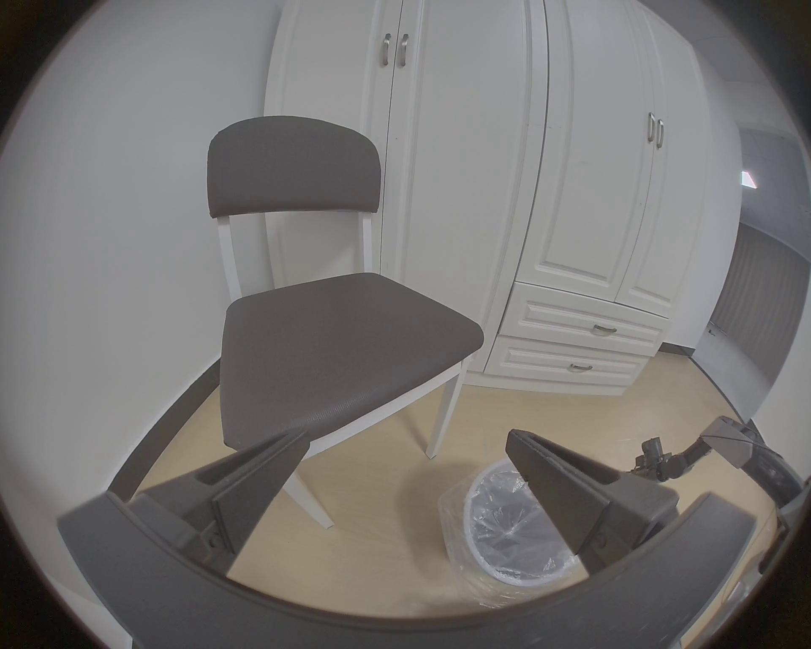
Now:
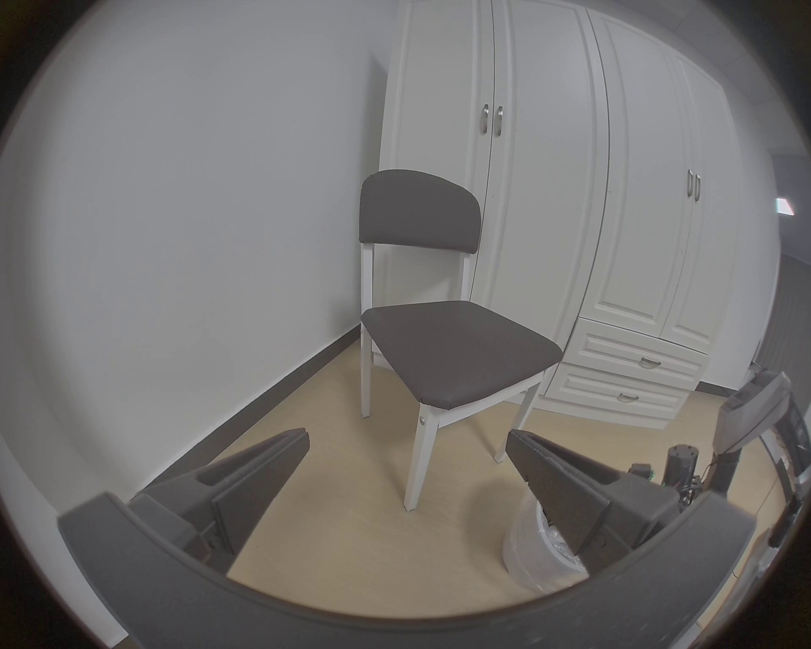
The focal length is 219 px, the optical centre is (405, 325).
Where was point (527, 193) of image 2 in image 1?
[440, 131]
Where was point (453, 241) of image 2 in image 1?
[341, 199]
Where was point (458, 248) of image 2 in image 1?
[352, 207]
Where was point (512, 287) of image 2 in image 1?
[429, 250]
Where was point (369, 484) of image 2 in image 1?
[283, 499]
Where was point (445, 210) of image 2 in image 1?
[325, 159]
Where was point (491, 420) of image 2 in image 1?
[421, 407]
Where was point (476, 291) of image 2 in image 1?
[385, 258]
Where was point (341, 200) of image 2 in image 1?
hidden
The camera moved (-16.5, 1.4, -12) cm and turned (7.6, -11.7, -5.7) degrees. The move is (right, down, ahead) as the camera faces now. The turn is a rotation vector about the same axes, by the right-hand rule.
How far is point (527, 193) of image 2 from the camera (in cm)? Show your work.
Same point in image 1: (440, 131)
Lens distortion: too large to triangulate
Depth by eye ≈ 57.9 cm
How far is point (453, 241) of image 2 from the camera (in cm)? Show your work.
Same point in image 1: (341, 199)
Lens distortion: too large to triangulate
Depth by eye ≈ 61.4 cm
